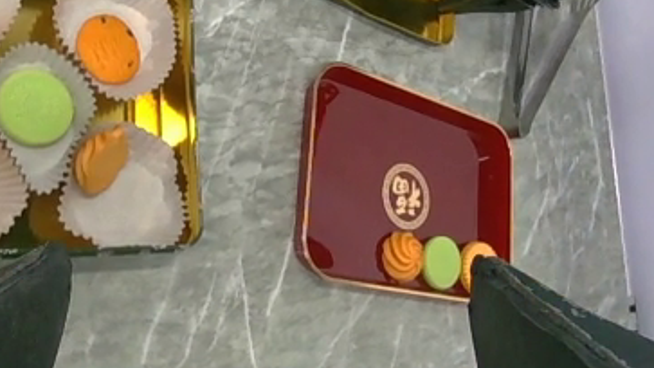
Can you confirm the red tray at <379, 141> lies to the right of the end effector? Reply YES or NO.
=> YES
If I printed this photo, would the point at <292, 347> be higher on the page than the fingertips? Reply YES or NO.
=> NO
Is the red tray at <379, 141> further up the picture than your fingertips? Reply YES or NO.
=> YES
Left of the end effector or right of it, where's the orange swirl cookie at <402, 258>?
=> right
